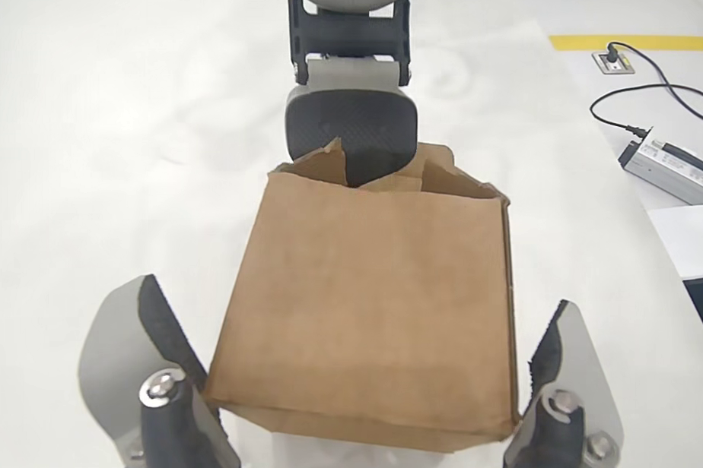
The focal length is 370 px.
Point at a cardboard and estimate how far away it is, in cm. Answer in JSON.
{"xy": [369, 323], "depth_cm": 10.5}
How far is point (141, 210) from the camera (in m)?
0.223
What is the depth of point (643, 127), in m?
1.082
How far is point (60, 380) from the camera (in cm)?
17.3
